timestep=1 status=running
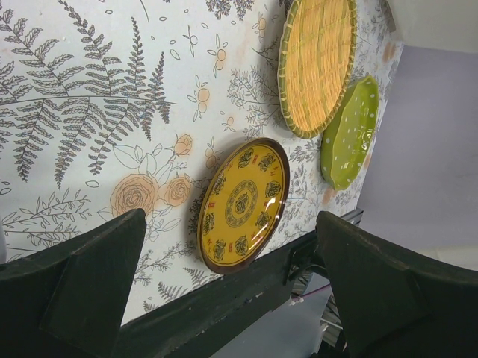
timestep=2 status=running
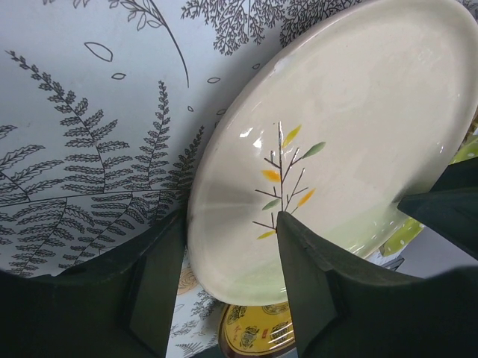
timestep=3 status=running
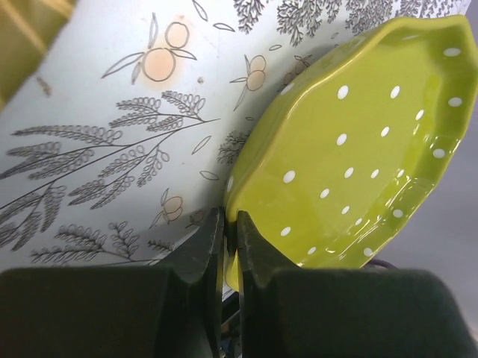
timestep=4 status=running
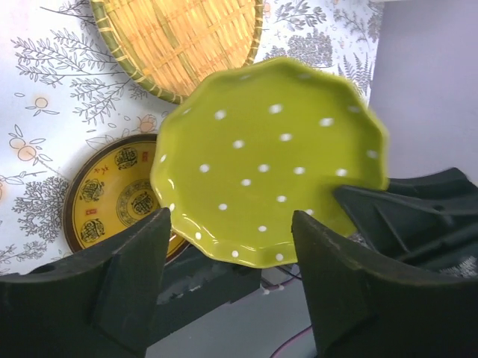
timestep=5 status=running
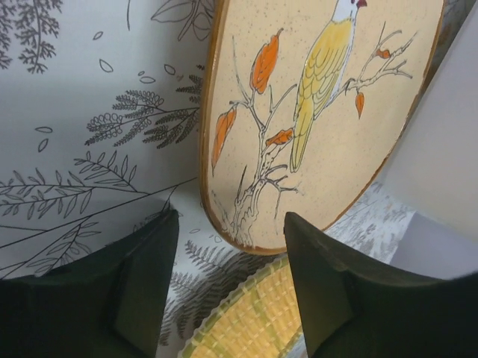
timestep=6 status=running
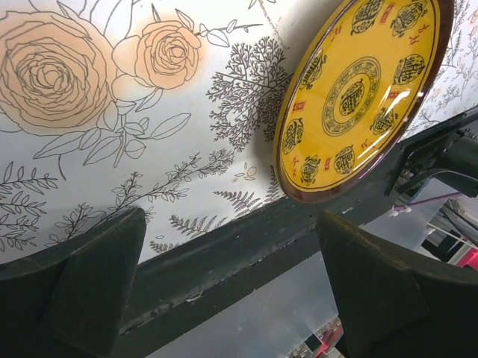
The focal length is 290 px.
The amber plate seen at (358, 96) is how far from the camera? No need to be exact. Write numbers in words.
one hundred ninety-seven millimetres
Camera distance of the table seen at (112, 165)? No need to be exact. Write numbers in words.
one hundred twenty-seven millimetres
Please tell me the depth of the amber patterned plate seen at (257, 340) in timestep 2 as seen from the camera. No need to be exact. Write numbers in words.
two hundred seventy-two millimetres
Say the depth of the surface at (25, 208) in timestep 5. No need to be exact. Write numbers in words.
one hundred four millimetres
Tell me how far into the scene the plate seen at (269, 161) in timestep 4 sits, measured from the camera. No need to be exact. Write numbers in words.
two hundred forty-nine millimetres
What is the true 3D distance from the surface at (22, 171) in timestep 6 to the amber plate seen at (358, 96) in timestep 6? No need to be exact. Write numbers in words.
one hundred ninety-four millimetres
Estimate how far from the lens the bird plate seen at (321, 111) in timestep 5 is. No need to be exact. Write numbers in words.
one hundred seventy-nine millimetres
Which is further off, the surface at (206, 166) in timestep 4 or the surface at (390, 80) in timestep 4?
the surface at (390, 80) in timestep 4
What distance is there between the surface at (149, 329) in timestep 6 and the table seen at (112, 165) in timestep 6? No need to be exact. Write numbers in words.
one hundred fifty-four millimetres
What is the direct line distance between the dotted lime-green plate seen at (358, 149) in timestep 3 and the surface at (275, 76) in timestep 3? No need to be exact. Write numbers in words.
eighty-five millimetres
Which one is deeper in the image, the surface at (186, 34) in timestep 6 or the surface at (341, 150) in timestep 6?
the surface at (341, 150) in timestep 6
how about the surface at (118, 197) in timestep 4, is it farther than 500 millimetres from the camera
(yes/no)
no
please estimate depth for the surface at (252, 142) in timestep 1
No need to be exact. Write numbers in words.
two hundred eighty-three millimetres
